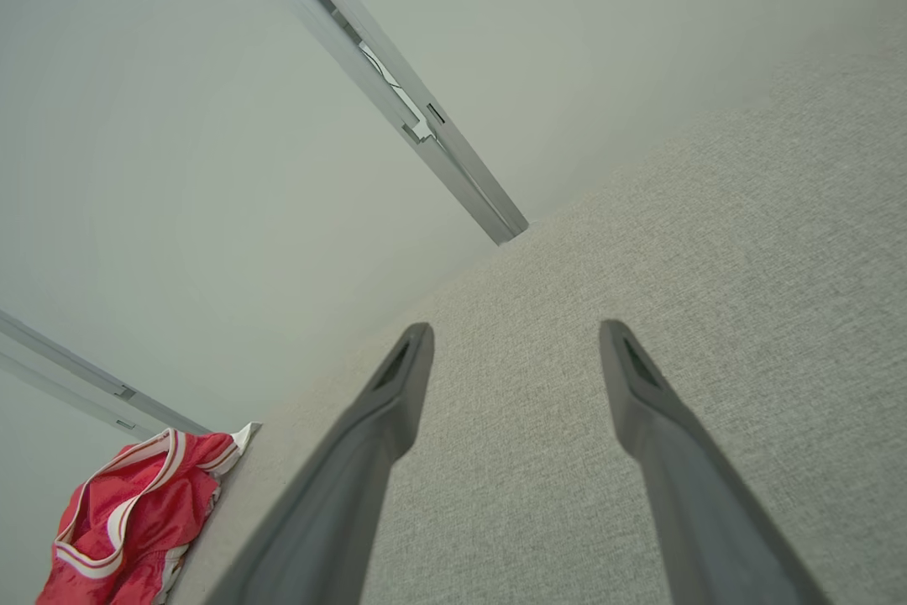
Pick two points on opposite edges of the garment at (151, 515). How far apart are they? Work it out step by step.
Real size ≈ 12.9 cm
Opposite edges: (86, 481), (193, 538)
Apparent size = sqrt((193 - 86)^2 + (538 - 481)^2) = 121 px
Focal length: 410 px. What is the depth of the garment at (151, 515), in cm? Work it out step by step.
Distance from the camera = focal length * real size / apparent size = 410 * 12.9 / 121 = 43.7 cm
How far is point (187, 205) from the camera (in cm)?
73.0
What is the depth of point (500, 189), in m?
0.722
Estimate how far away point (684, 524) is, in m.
0.064
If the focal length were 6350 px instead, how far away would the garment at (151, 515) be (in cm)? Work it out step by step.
Distance from the camera = focal length * real size / apparent size = 6350 * 12.9 / 121 = 677.0 cm
